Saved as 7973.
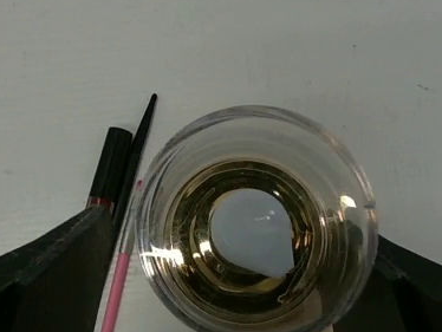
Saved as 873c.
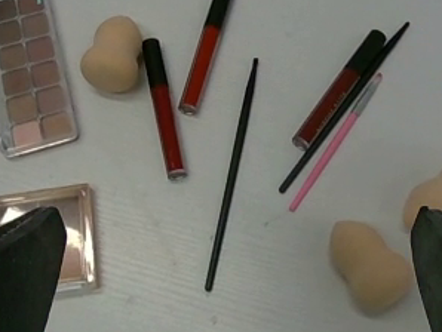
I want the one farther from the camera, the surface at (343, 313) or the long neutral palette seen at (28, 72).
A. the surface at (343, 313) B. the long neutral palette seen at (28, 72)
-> B
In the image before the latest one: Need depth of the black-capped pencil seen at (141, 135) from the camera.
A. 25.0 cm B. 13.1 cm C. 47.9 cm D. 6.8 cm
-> A
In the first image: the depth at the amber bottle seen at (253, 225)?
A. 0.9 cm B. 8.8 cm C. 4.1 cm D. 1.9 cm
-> B
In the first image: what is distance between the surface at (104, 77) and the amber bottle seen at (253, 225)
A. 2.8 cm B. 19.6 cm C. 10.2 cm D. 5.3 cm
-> B
